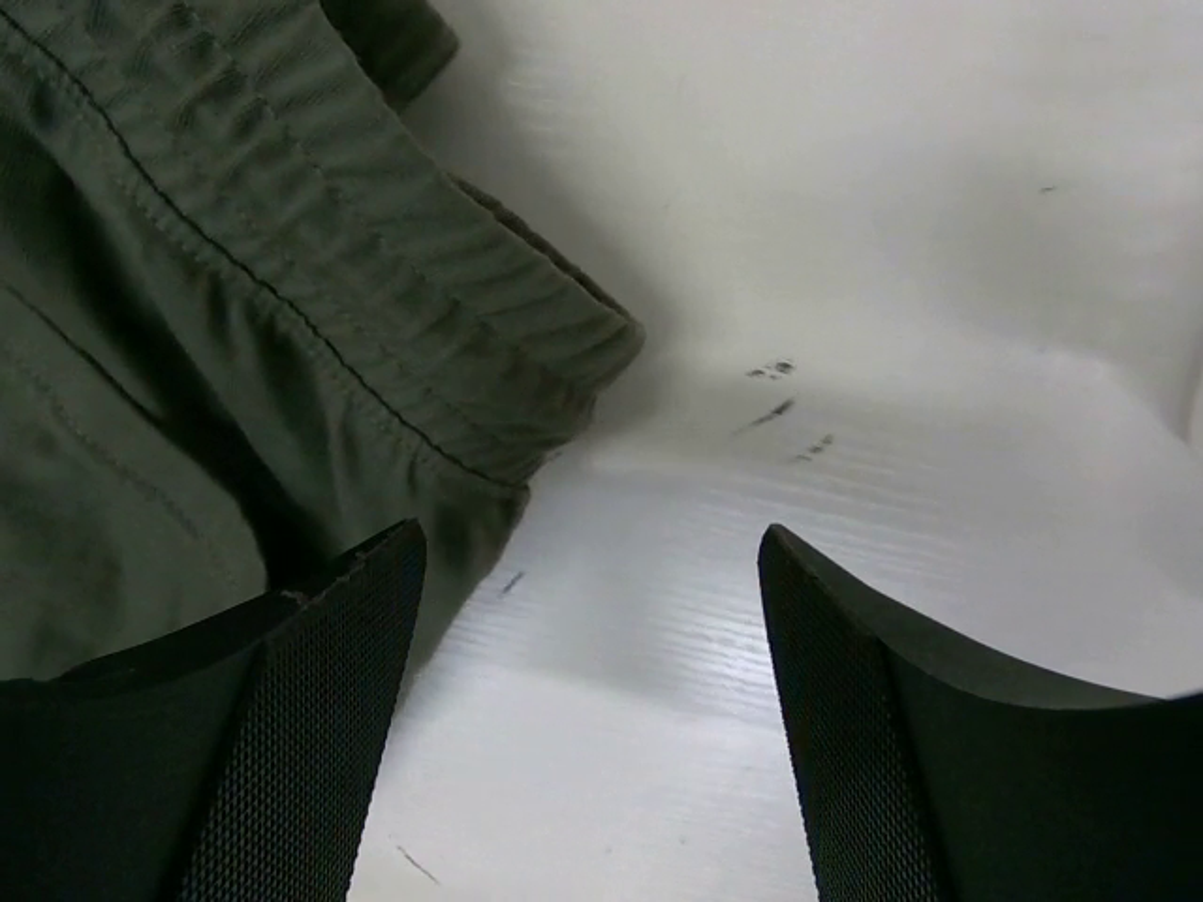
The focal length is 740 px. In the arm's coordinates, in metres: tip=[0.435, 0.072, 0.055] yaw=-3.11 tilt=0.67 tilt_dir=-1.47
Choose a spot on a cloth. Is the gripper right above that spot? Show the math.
Cloth: at (286, 342)
Spot straight below the gripper: (606, 488)
Offset right in the picture ≈ -0.061 m
Offset up in the picture ≈ 0.039 m
Picture right, in the arm's axes = (cos(yaw), sin(yaw)) = (cos(-3.11), sin(-3.11)) = (-1.000, -0.032)
Picture up, in the arm's axes = (-sin(yaw), cos(yaw)) = (0.032, -1.000)
Move = offset right × picture right + offset up × picture up = -0.061 × (-1.000, -0.032) + 0.039 × (0.032, -1.000) = (0.062, -0.037) m
Goal = tip + move = (0.435, 0.072) + (0.062, -0.037) = (0.497, 0.035) m
Distance to move = √(0.062² + (-0.037)²) = 0.072 m
Lined up (within 0.02 m)? 0.072 ≥ 0.02, so no
